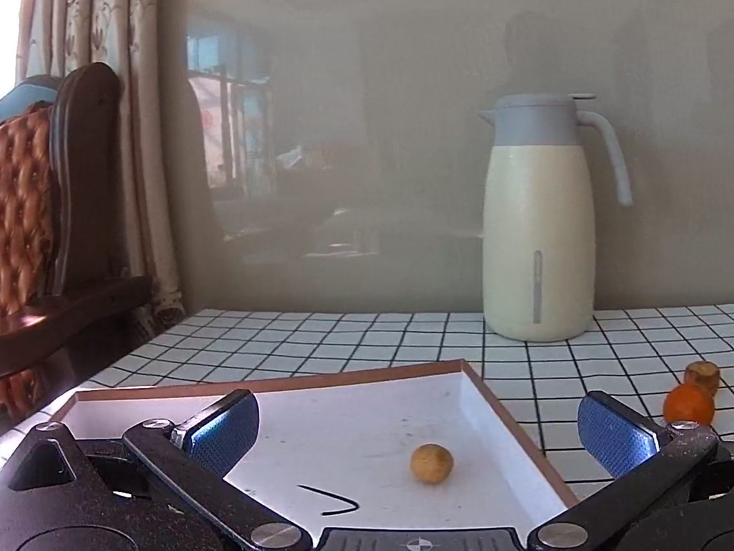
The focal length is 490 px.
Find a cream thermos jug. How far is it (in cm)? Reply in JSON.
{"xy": [538, 218], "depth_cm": 49.8}
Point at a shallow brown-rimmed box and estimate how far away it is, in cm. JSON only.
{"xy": [327, 461], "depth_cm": 32.5}
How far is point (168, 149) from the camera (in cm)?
68.8
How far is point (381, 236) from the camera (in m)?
0.670
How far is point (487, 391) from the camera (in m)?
0.338
